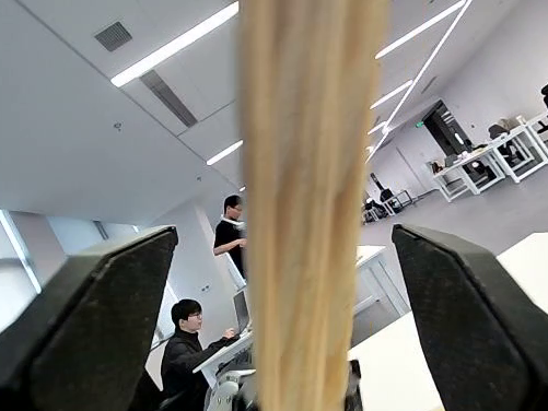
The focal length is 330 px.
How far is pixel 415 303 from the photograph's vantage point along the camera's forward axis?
0.088 m

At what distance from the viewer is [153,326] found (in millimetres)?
86

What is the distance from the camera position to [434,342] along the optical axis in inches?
3.03

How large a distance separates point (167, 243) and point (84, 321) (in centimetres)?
3.6

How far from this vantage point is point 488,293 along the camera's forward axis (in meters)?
0.060

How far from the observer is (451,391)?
7.0 centimetres

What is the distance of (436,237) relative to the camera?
0.081 m

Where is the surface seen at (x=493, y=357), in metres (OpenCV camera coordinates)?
(0.038, 0.027, 0.057)

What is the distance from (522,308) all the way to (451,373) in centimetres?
2.2

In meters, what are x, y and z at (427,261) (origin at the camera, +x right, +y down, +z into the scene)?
(0.037, 0.014, 0.081)

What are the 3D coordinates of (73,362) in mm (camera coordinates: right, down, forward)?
(-35, 27, 57)

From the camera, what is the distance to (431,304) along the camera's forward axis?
0.256ft

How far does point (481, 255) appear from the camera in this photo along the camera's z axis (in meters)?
0.069

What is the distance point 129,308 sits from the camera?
7.4 cm
